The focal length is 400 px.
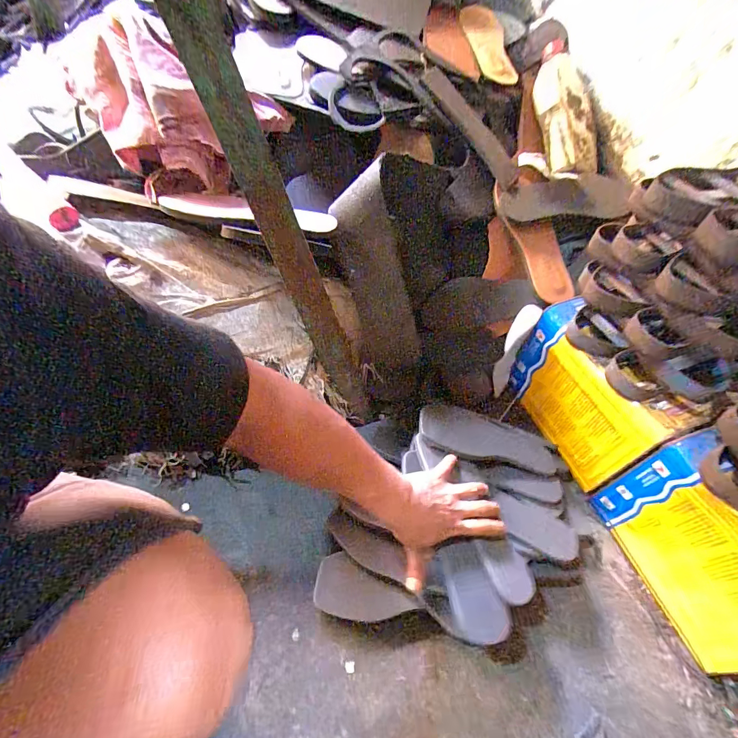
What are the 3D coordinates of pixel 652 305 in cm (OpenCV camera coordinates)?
(38.4, -8.6, 54.7)

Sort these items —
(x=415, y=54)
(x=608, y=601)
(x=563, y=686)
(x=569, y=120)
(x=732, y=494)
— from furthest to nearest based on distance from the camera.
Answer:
(x=569, y=120)
(x=415, y=54)
(x=608, y=601)
(x=563, y=686)
(x=732, y=494)

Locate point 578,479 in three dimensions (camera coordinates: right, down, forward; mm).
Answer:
(358, 189, 691)

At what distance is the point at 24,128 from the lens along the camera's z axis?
0.57 metres

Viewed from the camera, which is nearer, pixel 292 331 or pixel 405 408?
pixel 292 331

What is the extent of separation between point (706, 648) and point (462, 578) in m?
0.34

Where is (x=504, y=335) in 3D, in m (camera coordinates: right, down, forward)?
(0.239, -0.059, 0.714)

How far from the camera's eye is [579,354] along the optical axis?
63.7 centimetres

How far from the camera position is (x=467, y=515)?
52.7cm

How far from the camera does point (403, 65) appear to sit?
705 millimetres

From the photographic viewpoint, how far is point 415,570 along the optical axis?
1.765 ft

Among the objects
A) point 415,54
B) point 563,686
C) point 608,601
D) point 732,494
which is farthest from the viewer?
point 415,54

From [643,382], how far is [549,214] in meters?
0.35

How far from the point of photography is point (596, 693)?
0.53 m

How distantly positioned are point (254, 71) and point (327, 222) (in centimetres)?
47.6

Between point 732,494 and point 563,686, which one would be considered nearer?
point 732,494

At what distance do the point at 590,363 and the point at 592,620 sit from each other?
368 millimetres

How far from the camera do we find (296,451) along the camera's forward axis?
406 mm

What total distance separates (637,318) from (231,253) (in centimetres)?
57.1

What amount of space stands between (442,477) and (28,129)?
0.76 meters

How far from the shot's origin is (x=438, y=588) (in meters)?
0.53

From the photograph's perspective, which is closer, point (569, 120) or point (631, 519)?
point (631, 519)

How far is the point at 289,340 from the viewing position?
603 mm
